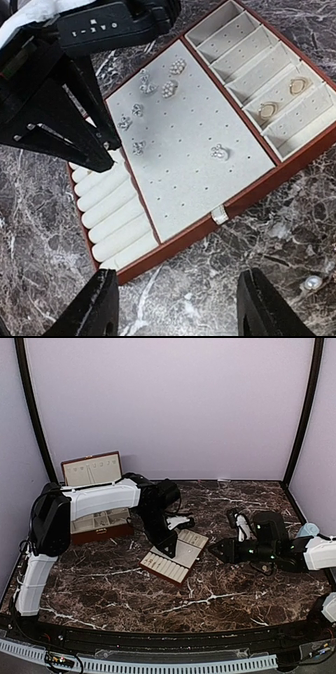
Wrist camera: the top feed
the loose pearl seen at (313, 282) left/right of gripper - Right.
Vertical direction from the gripper's centerline to the loose pearl seen at (313, 282) in wrist view - Down.
remaining stroke from the gripper tips to the loose pearl seen at (313, 282) - 3.8 cm.
